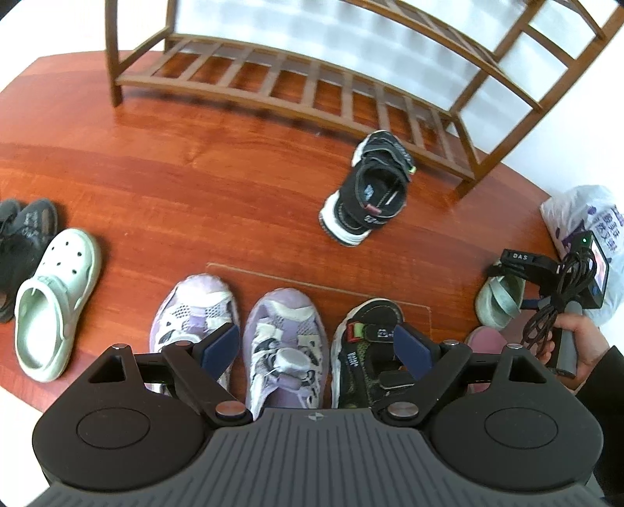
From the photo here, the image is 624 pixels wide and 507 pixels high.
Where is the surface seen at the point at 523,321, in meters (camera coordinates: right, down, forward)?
(0.386, 0.124, 0.445)

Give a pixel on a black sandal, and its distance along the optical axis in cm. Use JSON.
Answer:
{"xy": [371, 191], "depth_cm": 34.7}

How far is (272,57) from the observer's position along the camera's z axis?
1.697 ft

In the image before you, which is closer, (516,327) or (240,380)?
(240,380)

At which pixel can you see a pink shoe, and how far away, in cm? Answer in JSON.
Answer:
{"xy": [488, 339], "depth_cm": 35.2}

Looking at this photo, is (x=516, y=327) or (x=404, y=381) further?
(x=516, y=327)

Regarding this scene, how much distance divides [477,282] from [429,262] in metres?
0.108

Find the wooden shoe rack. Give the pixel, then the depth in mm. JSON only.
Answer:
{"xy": [312, 78], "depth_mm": 477}

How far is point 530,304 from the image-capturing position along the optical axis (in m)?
0.374

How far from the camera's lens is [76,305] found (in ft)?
0.709

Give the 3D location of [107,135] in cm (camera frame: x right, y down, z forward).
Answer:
(-33.2, -19.0, 34.3)

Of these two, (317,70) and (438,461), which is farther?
(317,70)

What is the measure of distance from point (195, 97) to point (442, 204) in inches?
19.18

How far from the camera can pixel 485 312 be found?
381mm

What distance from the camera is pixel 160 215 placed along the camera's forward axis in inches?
12.61

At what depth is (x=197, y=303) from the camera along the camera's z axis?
0.251 metres

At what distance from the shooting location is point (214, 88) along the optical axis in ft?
1.237

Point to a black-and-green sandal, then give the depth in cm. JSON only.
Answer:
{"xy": [367, 351], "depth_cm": 27.5}

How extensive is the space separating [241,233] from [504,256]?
361mm

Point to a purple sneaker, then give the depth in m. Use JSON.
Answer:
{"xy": [281, 339], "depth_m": 0.260}

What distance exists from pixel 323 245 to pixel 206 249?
14.7 cm

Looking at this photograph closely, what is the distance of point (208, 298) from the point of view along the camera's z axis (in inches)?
10.10
